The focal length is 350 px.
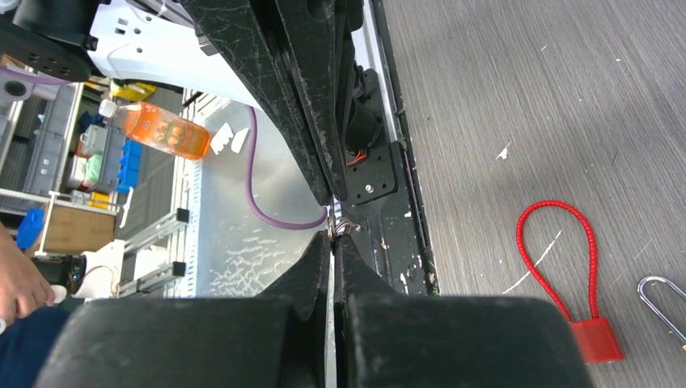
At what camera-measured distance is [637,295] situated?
0.897ft

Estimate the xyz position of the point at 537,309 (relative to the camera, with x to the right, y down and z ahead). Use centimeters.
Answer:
(2.0, 1.1, 3.4)

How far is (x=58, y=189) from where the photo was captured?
302.4 cm

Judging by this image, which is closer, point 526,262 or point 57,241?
point 526,262

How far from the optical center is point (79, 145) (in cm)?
322.1

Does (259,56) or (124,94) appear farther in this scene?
(124,94)

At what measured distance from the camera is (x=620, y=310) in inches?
10.90

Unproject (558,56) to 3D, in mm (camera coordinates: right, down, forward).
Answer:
(226, -146, 356)

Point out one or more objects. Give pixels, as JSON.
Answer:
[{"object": "key ring", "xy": [345, 228]}]

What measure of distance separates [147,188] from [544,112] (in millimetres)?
3208

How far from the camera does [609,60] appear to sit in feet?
1.069

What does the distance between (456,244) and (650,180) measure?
17.1 centimetres

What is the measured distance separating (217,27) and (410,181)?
35.4 cm

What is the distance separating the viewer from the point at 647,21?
316 millimetres

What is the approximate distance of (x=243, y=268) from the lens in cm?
58.5

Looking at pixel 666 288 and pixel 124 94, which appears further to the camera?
pixel 124 94

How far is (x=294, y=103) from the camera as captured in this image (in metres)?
0.125

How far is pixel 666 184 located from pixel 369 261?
28.9 centimetres
